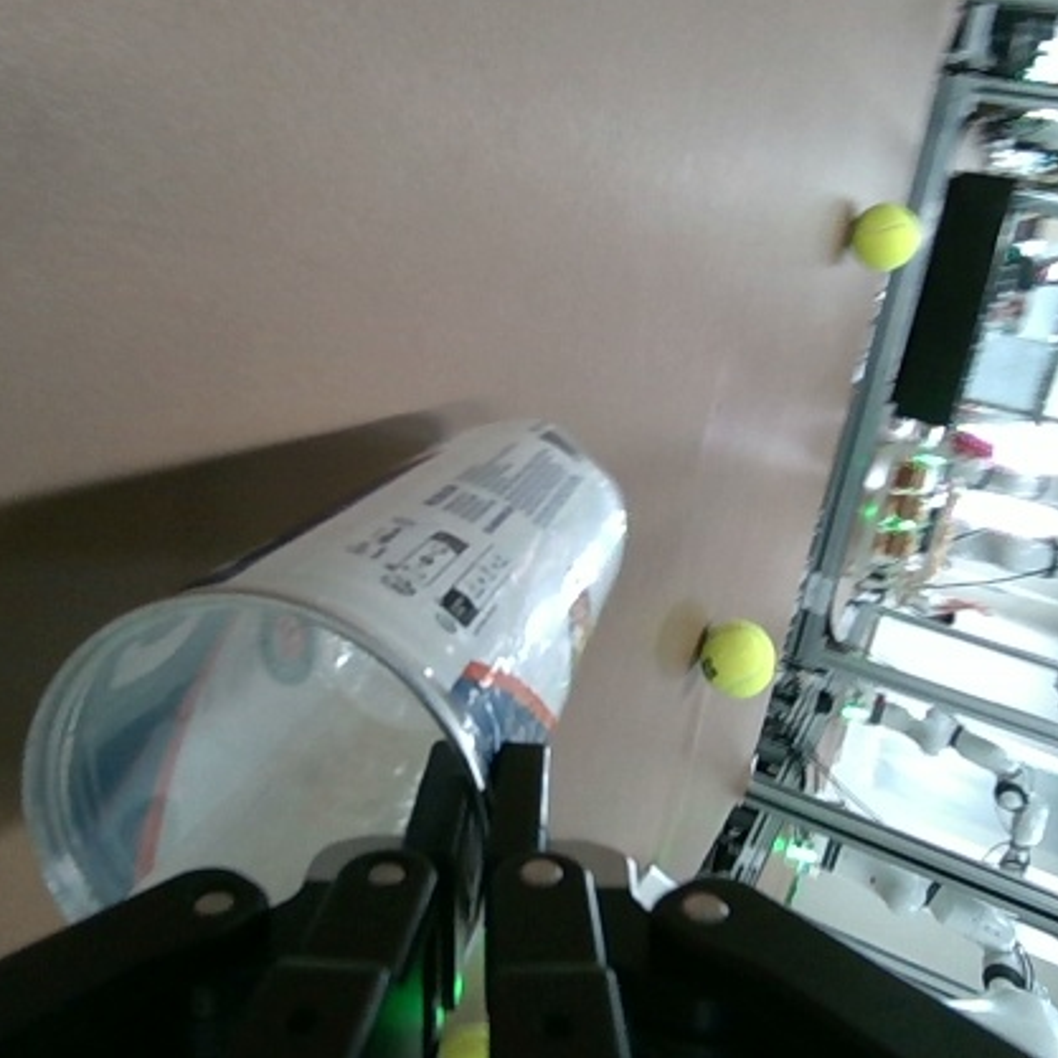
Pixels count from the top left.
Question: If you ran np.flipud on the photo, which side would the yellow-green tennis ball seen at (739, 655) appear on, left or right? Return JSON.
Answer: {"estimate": "right"}

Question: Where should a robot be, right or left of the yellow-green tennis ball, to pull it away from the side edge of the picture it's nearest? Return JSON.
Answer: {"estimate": "left"}

